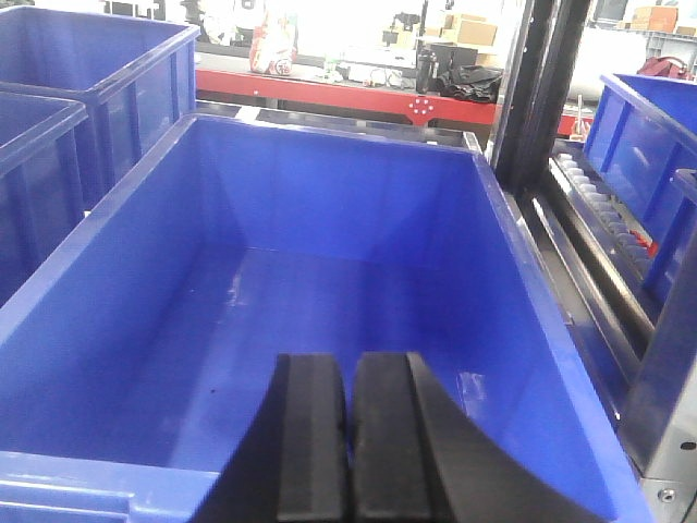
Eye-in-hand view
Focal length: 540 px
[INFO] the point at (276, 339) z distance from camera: 56.7 cm.
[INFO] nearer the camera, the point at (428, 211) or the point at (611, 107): The point at (428, 211).
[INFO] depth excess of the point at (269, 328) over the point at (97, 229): 17.4 cm.
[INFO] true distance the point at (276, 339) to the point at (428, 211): 25.1 cm.
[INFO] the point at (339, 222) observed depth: 68.9 cm.
